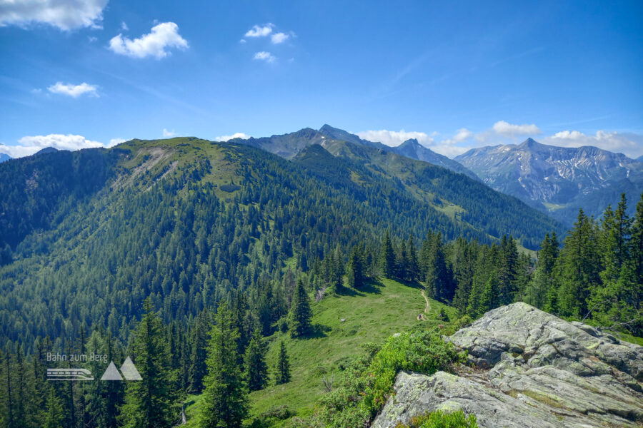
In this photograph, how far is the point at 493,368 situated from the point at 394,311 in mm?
50569

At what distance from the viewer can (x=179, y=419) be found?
164 ft

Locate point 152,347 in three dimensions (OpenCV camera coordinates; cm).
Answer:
(-1922, 1524, 3145)

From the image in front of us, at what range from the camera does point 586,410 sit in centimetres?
1432

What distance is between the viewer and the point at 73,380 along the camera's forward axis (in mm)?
50062

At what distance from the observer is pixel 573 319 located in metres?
32.2

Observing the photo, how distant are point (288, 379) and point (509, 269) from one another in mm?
53037

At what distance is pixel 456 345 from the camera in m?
22.1

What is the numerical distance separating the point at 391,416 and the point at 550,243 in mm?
60556

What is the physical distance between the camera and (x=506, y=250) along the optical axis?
213ft

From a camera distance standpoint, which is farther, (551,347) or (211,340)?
(211,340)

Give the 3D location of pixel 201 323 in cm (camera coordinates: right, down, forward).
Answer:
(-3236, 2948, 7431)

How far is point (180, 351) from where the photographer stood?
7469cm

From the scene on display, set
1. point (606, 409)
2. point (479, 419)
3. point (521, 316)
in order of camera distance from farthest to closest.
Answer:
point (521, 316), point (606, 409), point (479, 419)

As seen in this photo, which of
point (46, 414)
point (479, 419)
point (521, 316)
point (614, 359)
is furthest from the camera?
point (46, 414)

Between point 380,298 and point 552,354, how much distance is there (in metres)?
61.6

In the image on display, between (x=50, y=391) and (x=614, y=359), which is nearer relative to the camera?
(x=614, y=359)

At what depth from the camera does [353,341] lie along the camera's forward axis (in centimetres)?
5850

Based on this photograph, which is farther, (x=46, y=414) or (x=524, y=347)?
(x=46, y=414)

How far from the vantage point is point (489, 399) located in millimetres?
13805

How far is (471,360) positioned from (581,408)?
6646 mm

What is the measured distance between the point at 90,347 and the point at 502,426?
68.6m

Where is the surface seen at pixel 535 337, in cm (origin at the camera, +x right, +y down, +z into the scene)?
(1635, 942, 2112)
